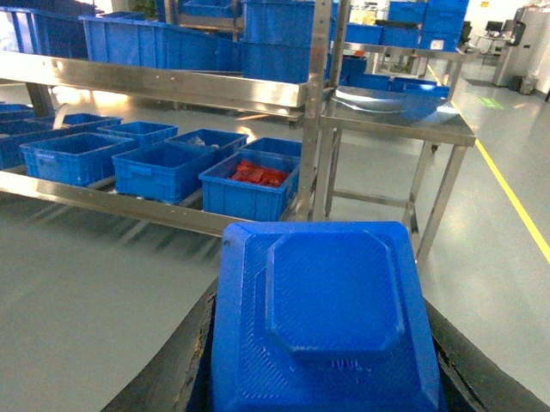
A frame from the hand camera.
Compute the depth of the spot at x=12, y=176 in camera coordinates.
1.622 meters.
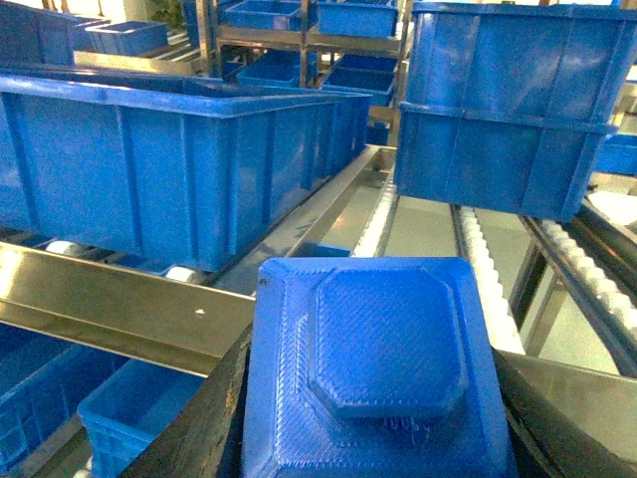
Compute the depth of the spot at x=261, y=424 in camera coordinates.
0.064 meters.
